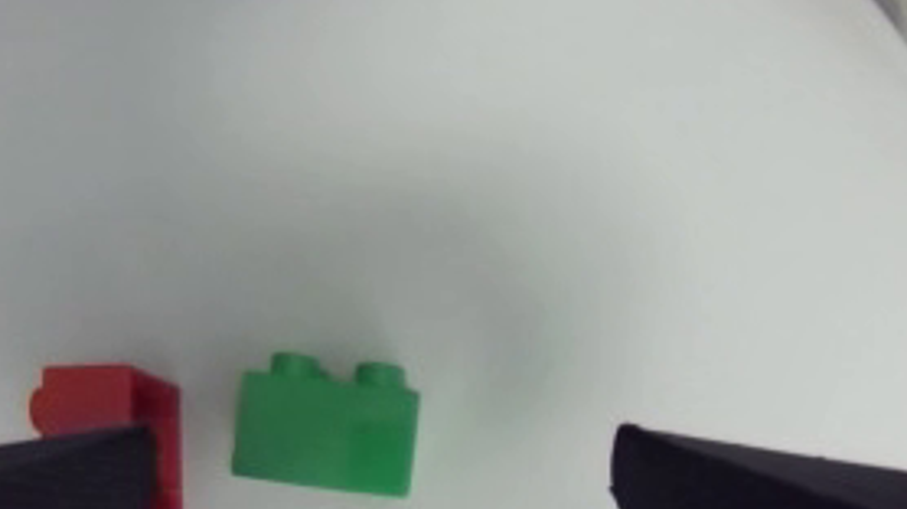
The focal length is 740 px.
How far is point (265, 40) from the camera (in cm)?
18.6
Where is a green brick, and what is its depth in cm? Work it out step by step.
Pixel: (327, 422)
Opposite edges: (235, 413), (416, 433)
Span in the image = √((416 - 235)² + (433 - 413)²) = 182 px
Real span ≈ 3.2 cm
Depth = focal length × real span / span in the image = 740 × 3.2 / 182 = 13.0 cm
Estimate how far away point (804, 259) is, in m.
0.165
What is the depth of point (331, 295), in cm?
16.5
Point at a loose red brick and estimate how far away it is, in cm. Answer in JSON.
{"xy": [106, 402], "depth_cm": 12.8}
